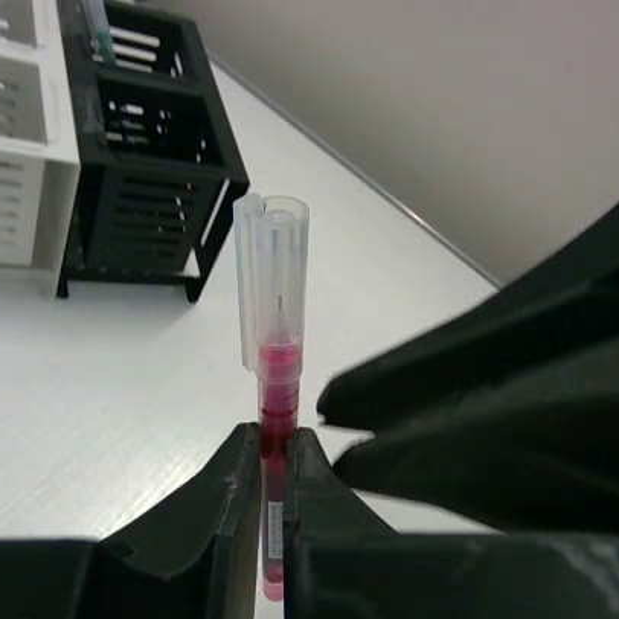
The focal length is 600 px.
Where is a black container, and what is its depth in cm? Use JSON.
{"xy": [162, 179], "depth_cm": 37.6}
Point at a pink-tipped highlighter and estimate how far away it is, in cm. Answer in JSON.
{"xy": [270, 224], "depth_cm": 10.3}
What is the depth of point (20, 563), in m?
0.034
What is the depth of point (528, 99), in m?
0.632
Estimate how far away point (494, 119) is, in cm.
66.0
